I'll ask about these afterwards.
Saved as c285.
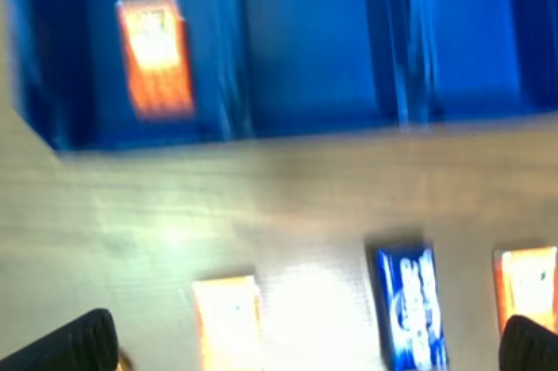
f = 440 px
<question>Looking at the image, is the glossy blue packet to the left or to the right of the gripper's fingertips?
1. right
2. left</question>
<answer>1</answer>
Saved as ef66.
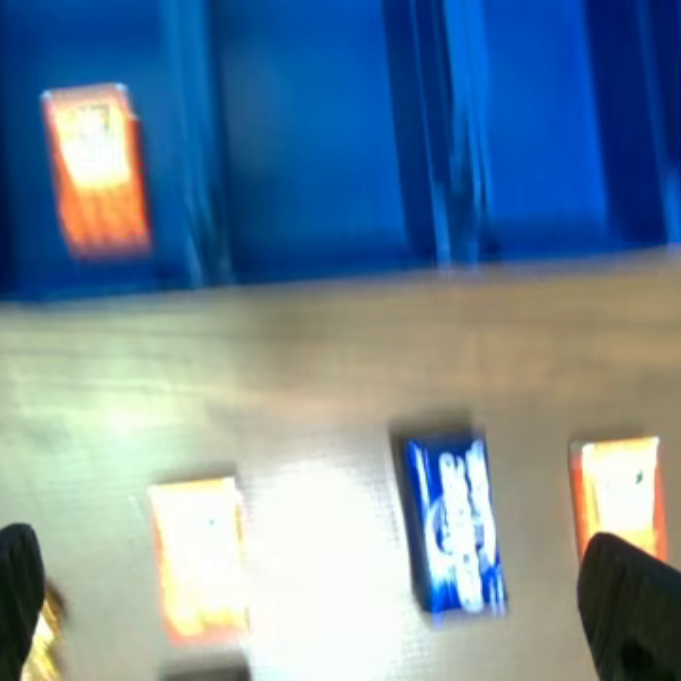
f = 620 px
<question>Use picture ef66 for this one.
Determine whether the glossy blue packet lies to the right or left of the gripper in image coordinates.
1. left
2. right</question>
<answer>2</answer>
